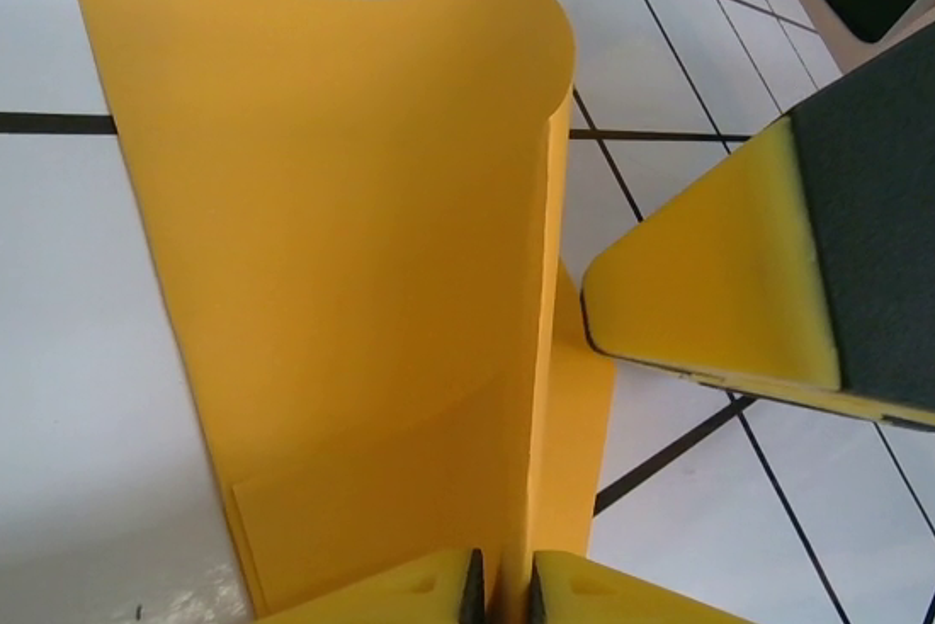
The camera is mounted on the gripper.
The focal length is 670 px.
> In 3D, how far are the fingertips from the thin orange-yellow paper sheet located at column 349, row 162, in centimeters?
I'd put it at 9.4 centimeters.
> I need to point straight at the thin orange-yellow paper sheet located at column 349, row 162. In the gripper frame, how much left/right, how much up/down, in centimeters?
Move 3.3 centimeters to the left and 4.1 centimeters up.
